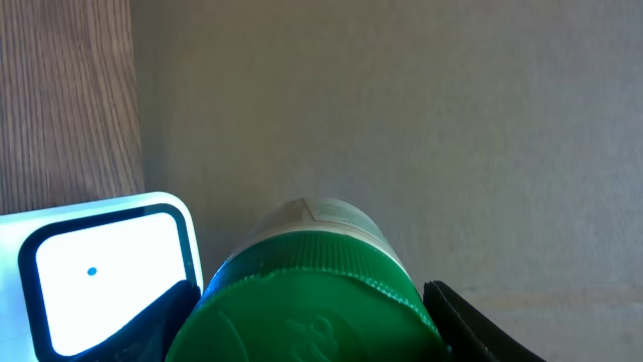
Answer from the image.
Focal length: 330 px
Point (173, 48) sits 13 in from the camera.
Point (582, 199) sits 8 in from the camera.
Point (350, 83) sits 11 in from the camera.
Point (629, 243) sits 8 in from the camera.
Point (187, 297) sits 3 in from the camera.
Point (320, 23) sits 11 in from the camera.
